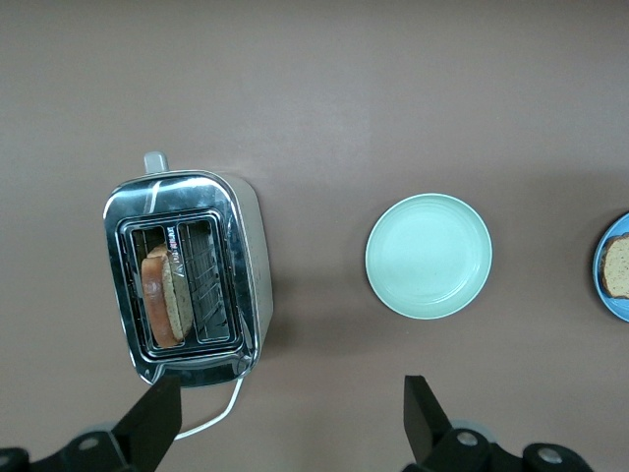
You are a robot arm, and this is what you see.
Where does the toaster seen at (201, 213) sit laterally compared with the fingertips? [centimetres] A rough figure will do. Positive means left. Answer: 11
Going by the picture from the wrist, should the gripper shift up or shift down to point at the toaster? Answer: up
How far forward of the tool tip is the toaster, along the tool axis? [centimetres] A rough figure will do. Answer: 25
